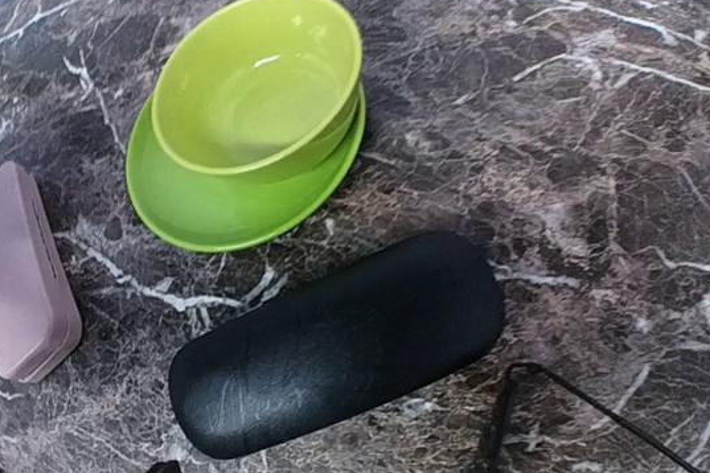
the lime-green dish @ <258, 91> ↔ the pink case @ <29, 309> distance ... 19.5 centimeters
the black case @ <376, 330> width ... 5.9 centimeters
